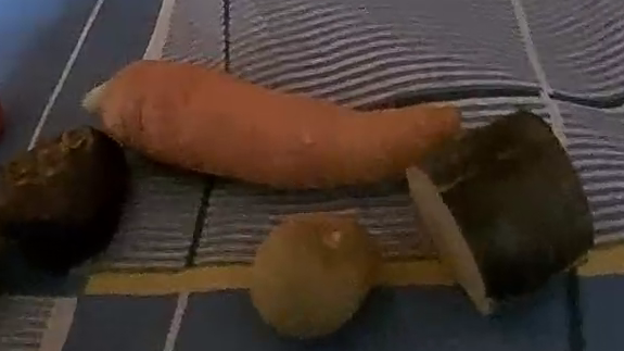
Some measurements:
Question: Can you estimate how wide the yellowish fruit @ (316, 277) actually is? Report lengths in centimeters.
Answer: 2.8 centimeters.

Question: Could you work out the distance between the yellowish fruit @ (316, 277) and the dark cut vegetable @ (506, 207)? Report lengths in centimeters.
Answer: 4.1 centimeters.

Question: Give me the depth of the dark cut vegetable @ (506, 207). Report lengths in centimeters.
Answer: 11.7 centimeters.

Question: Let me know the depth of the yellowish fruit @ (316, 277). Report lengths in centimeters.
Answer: 13.5 centimeters.

